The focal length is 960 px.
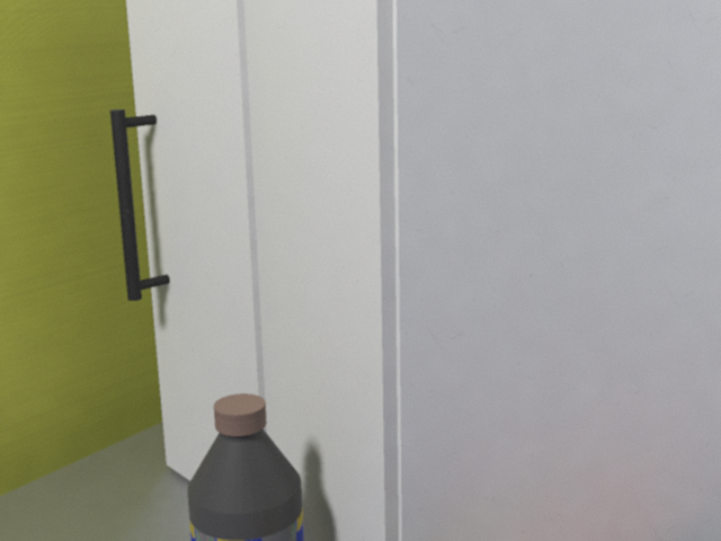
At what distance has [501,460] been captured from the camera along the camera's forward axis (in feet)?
1.753

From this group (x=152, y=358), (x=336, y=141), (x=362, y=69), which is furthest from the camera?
(x=152, y=358)

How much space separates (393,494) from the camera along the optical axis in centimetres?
51.4

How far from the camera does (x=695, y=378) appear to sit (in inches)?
22.83

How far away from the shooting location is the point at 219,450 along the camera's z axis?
549mm

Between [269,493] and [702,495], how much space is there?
10.91 inches

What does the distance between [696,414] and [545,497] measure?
0.113 meters

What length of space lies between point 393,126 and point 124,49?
51.2 cm

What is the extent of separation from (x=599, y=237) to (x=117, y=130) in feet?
1.217

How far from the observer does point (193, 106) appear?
684mm

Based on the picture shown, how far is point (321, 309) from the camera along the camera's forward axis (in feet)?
1.849

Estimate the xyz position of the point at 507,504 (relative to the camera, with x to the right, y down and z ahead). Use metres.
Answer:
(0.084, 0.133, 0.544)

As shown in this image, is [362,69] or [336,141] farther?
[336,141]

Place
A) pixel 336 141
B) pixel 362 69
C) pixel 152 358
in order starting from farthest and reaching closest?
pixel 152 358 > pixel 336 141 > pixel 362 69

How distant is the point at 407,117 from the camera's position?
458mm

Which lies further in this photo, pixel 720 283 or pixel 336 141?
pixel 720 283

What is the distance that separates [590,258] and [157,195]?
0.369 metres

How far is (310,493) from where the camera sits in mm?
631

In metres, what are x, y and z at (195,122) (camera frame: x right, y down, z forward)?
(-0.118, -0.106, 0.686)

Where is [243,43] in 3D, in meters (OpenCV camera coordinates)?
(-0.076, -0.149, 0.628)

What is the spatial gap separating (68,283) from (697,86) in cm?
59.1

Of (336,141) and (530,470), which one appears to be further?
(530,470)

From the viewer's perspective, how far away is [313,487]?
24.51 inches
